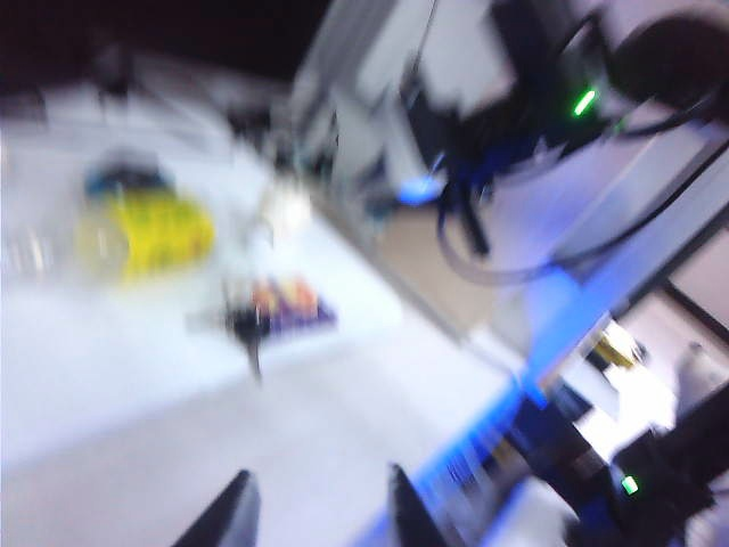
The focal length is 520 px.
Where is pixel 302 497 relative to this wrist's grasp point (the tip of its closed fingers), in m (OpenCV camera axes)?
(-0.048, 0.140, 0.321)

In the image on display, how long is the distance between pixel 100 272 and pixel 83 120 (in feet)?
0.863

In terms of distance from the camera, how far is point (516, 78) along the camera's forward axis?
1.245 ft

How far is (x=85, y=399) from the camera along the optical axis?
316 mm

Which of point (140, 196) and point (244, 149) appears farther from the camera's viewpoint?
point (244, 149)

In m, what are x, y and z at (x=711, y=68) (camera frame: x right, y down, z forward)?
(0.215, -0.132, 0.331)

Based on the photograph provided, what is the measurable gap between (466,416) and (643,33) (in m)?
0.438

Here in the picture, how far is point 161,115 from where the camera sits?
2.131 feet

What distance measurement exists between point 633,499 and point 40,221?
56.3cm

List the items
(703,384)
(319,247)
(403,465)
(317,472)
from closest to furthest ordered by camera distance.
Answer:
(317,472)
(403,465)
(319,247)
(703,384)

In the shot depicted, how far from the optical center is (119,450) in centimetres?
36.3

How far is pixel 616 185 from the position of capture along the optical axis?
73.5 cm

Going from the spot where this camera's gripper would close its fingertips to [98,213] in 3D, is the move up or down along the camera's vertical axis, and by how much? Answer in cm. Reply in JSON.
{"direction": "up", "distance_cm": 8.1}

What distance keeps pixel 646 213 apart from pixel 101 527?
72.9 centimetres

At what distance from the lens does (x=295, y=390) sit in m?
0.500

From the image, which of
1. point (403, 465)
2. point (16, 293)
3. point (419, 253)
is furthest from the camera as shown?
point (419, 253)

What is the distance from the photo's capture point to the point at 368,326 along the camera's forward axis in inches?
21.52

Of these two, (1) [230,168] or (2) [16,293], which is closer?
(2) [16,293]

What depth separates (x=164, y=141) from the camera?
23.78 inches

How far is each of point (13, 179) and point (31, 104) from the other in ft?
0.437

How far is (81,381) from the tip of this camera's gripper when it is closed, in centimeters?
28.9

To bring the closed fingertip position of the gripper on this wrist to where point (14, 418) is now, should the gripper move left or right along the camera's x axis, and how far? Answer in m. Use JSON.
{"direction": "left", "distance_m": 0.189}

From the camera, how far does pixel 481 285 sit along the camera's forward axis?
0.725m

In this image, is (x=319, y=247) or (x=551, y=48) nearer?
(x=551, y=48)

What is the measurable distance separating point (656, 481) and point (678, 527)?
1.96 inches

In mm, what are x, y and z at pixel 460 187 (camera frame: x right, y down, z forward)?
(67, -67, 398)

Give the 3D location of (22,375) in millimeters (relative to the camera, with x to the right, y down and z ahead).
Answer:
(-208, 59, 306)
